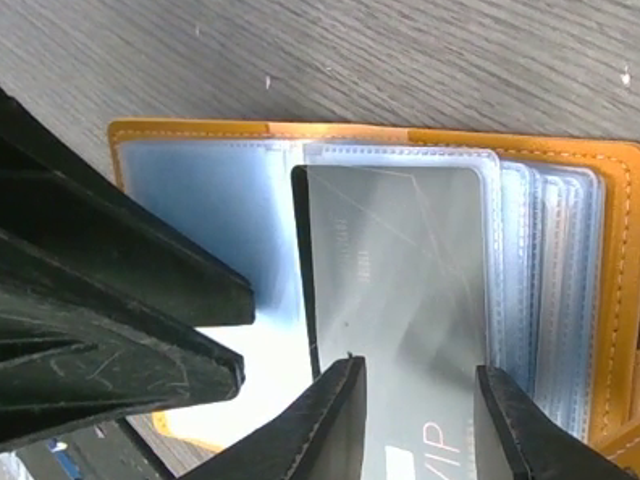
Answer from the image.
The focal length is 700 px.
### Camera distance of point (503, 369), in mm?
144

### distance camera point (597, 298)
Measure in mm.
132

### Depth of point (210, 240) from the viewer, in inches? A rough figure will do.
8

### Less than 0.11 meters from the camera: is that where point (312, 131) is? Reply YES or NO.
NO

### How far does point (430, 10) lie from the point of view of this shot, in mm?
157

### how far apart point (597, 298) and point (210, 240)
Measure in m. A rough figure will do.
0.11

